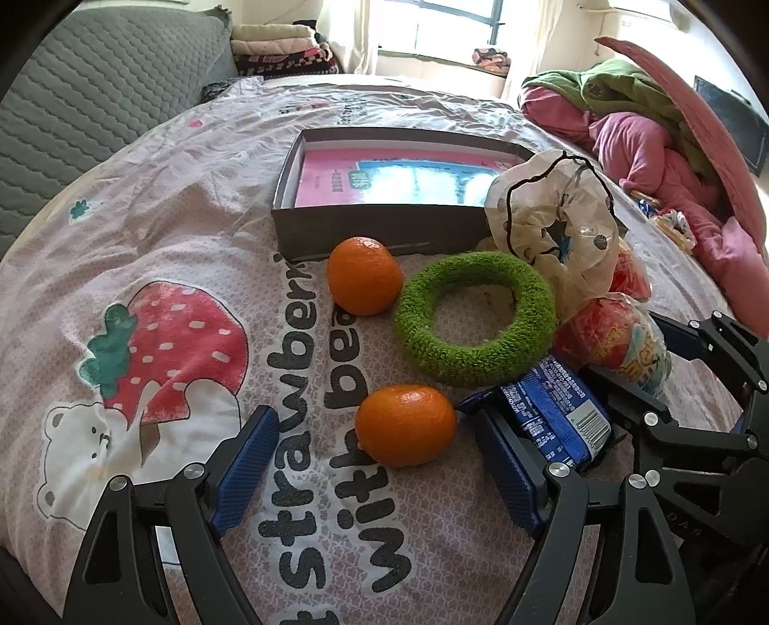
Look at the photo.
What's the minimum gripper opening that fits around the orange at [404, 424]? Roughly is fine.
about 4cm

Find which of the orange at [404, 424] and the pink strawberry-print bedsheet at [156, 313] lies farther from the camera.
the pink strawberry-print bedsheet

